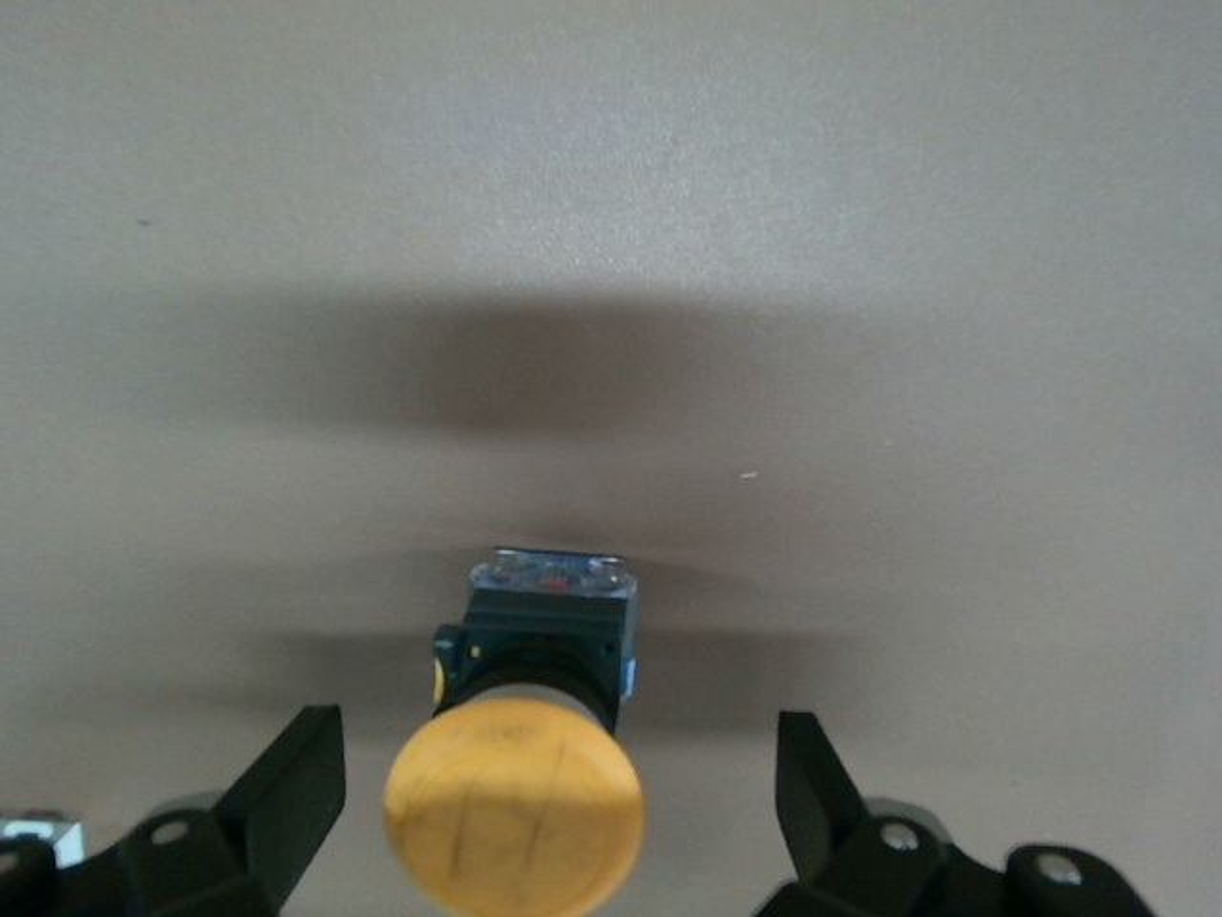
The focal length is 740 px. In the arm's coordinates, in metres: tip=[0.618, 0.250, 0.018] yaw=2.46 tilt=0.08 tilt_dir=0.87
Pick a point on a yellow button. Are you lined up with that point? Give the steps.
Yellow button: at (512, 810)
Where the gripper would land: (572, 682)
Gap right in the picture ~ -0.004 m
Gap up in the picture ~ 0.022 m (measured in the arm's xy plane; from this camera angle, the point appears below the landing spot)
Picture right, in the arm's axes = (cos(yaw), sin(yaw)) = (cos(2.46), sin(2.46)) = (-0.777, 0.630)
Picture up, in the arm's axes = (-sin(yaw), cos(yaw)) = (-0.630, -0.777)
Move = gap right * picture right + gap up * picture up = -0.004 * (-0.777, 0.630) + 0.022 * (-0.630, -0.777) = (-0.011, -0.020) m
Target = tip + move = (0.618, 0.250) + (-0.011, -0.020) = (0.607, 0.230) m
Distance to move = sqrt((-0.011)**2 + (-0.020)**2) = 0.023 m
Lined up (within 0.02 m)? 0.023 >= 0.02, so no
